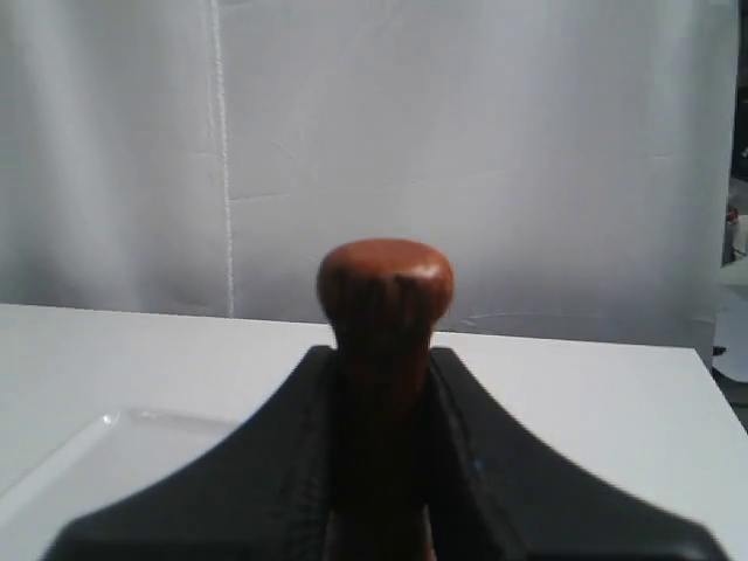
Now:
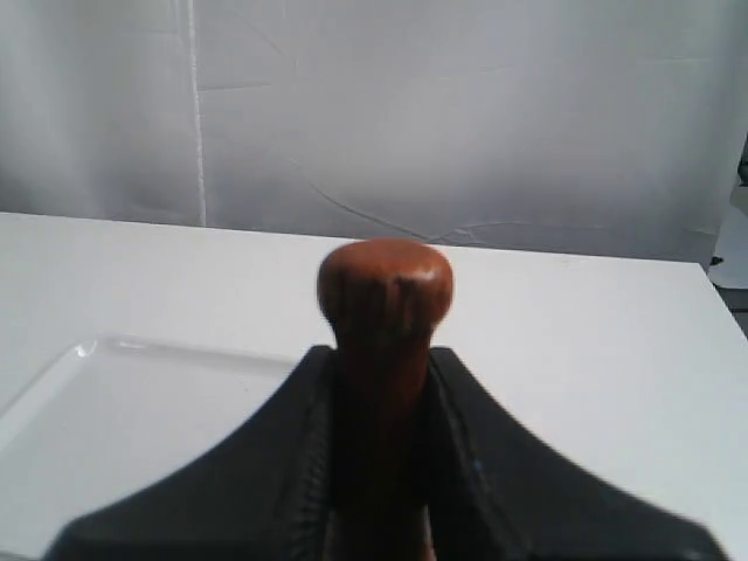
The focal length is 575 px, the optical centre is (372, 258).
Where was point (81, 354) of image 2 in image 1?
[107, 421]
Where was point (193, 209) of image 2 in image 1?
[222, 304]
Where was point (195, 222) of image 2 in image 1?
[223, 315]
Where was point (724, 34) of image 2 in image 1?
[689, 138]
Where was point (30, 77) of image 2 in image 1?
[90, 192]
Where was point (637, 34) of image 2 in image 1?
[609, 141]
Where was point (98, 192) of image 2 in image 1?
[139, 289]
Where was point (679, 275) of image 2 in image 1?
[672, 357]
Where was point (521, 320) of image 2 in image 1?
[514, 397]
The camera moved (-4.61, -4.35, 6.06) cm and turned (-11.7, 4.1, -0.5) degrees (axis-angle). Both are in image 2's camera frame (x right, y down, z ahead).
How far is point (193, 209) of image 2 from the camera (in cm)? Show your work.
Match in image 1: (222, 304)
Lens distortion: small
With the camera's turn undone = (222, 304) rotated by (11.7, -4.1, 0.5) degrees = (176, 184)
Shift in y = 184 - 209 = -25 px
Pixels from centre = 184 - 258 = -74 px
Depth = (focal length * move down - pixels from centre * move ahead) / shift = (575 * (-4.35) - (-74) * 6.06) / (-25) = (-2501.25 - (-448.44)) / (-25) = -2052.81 / (-25) = 82.1 cm
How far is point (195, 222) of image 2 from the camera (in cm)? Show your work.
Match in image 1: (223, 315)
Lens distortion: small
With the camera's turn undone = (223, 315) rotated by (11.7, -4.1, 0.5) degrees = (178, 196)
Shift in y = 196 - 222 = -26 px
Pixels from centre = 196 - 258 = -62 px
Depth = (focal length * move down - pixels from centre * move ahead) / shift = (575 * (-4.35) - (-62) * 6.06) / (-26) = (-2501.25 - (-375.72)) / (-26) = -2125.53 / (-26) = 81.8 cm
